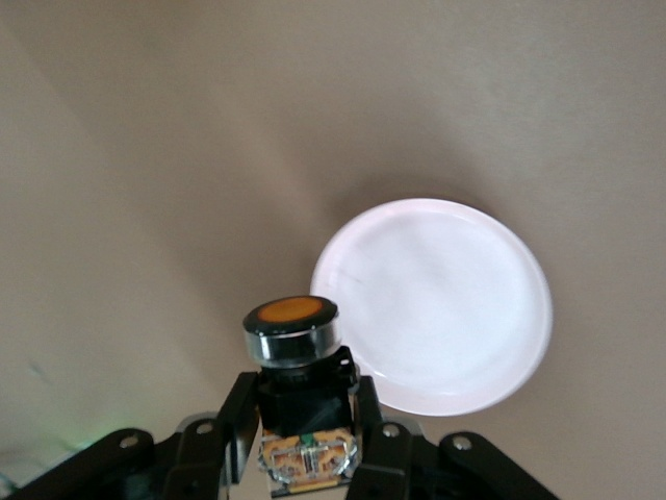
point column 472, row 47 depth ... 27.5 cm.
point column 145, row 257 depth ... 40.5 cm.
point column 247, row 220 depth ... 36.1 cm.
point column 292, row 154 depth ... 33.2 cm.
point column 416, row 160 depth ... 30.5 cm.
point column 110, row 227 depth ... 40.8 cm.
